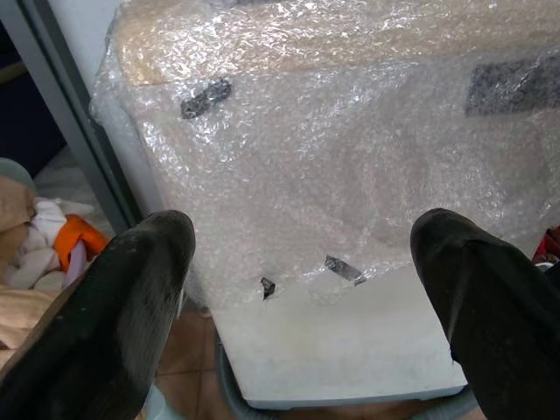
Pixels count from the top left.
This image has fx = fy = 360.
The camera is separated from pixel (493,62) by 12.3 inches.
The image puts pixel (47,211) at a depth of 18.7 inches.
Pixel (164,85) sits 12.8 inches from the camera.
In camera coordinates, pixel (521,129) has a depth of 13.7 inches.
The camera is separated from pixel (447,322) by 3.3 inches.
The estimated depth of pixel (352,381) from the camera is 27.2 inches.
